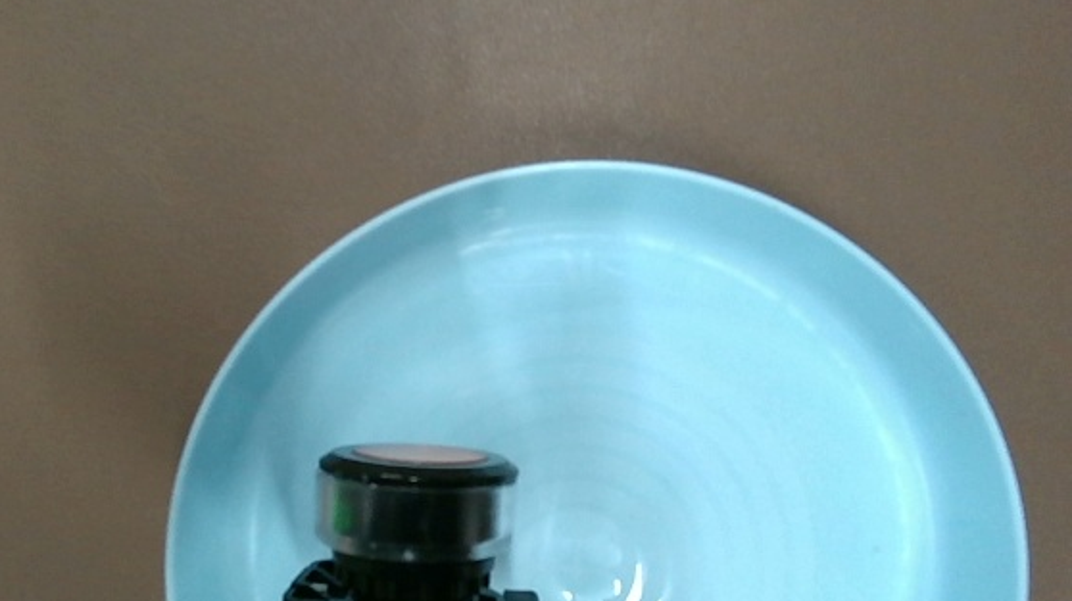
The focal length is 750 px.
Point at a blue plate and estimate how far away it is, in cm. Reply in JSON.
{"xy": [767, 513], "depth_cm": 17.2}
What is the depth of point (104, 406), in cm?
18.2
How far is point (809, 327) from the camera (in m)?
0.163
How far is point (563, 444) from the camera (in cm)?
17.3
